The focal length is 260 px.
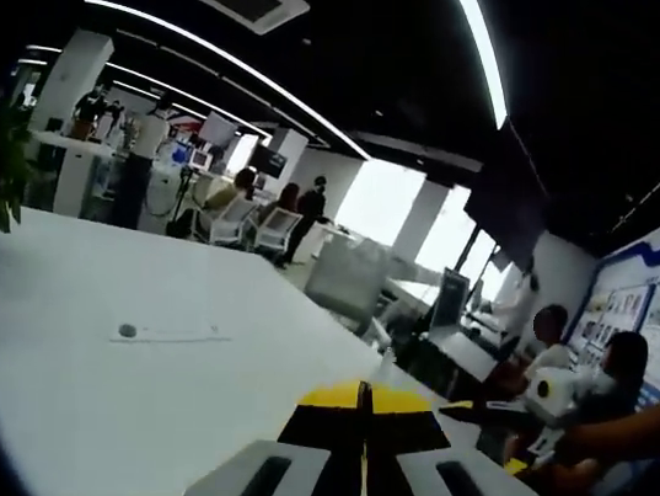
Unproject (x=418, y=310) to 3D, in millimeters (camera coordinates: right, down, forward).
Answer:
(743, 533, 2068)

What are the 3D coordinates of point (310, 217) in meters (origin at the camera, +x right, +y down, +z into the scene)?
(-0.284, -0.436, 3.698)

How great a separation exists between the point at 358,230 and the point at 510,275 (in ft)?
10.563

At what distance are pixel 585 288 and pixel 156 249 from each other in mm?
4987

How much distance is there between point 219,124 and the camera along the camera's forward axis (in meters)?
2.784

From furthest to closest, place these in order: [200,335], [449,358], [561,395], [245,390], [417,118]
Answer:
[417,118]
[449,358]
[200,335]
[245,390]
[561,395]

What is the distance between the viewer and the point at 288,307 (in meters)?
0.853

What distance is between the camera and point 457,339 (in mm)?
891

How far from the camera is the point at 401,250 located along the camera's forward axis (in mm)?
4960

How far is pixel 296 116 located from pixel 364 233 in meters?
3.108

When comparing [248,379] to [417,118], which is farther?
[417,118]

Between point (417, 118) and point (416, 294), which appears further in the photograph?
point (417, 118)

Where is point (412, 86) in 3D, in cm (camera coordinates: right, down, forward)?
(95.5, -204.6, 269.4)

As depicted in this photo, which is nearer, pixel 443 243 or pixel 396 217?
pixel 443 243

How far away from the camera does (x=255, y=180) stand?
252.9 cm

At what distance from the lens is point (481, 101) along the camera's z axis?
2.246m

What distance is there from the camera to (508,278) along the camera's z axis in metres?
3.482

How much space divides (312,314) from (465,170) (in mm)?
4212

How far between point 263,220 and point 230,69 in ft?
10.867

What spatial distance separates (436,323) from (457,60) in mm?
2507

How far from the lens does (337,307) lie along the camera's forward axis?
152.9 cm

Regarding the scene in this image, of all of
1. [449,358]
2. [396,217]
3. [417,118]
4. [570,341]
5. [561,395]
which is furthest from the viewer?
[396,217]

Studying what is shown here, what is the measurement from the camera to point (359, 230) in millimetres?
5556
